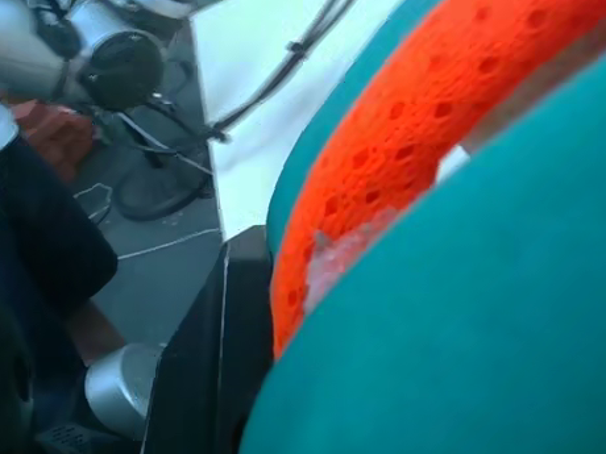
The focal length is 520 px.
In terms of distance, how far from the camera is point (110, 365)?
0.448m

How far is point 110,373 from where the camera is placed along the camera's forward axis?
1.445 feet

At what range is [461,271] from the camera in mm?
52

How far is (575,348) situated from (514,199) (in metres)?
0.014

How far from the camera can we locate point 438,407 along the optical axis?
0.167 ft

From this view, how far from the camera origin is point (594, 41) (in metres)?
0.067

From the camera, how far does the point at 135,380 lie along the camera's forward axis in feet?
1.449

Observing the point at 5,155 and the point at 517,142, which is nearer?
the point at 517,142

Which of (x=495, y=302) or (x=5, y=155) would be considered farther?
(x=5, y=155)

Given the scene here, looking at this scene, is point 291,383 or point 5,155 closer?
point 291,383

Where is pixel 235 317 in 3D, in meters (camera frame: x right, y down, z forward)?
(-0.009, 0.012, 0.067)

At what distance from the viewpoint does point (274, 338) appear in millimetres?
66

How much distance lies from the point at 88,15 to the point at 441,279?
1.138ft

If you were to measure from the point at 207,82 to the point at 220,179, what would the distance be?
16.6 cm

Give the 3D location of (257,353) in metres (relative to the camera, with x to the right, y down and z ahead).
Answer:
(-0.006, 0.016, 0.066)

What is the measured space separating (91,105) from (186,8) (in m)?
0.094

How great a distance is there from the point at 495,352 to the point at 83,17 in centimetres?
35.4

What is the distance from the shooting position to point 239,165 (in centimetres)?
42.7

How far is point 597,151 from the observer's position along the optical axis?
0.050 meters

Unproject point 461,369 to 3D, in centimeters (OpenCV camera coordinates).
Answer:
(1.5, 1.3, 5.1)
